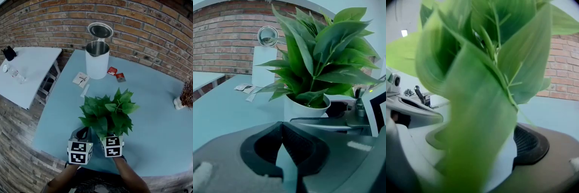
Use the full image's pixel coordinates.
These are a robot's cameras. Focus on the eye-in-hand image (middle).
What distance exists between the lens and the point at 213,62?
1.324 feet

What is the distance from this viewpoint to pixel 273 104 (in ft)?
0.865

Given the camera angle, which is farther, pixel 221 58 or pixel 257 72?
pixel 221 58

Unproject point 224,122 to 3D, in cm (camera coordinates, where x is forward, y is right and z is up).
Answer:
(14.4, -16.1, -7.3)

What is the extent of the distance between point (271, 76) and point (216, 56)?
0.570m

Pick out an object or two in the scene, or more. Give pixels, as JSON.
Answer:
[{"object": "plant", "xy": [319, 56]}]

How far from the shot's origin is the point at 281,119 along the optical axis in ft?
0.689

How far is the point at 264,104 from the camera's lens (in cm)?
25.4

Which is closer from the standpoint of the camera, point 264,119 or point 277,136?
point 277,136

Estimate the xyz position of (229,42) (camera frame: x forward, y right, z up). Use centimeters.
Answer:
(37.6, -47.9, 42.3)

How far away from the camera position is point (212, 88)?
397 mm

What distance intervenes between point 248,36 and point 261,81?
1.376ft

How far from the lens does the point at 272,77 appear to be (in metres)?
0.387

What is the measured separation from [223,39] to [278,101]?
2.251 ft

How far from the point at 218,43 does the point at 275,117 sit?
2.457ft

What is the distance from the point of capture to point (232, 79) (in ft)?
1.303

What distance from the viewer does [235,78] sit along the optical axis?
16.60 inches

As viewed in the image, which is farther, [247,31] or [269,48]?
[247,31]
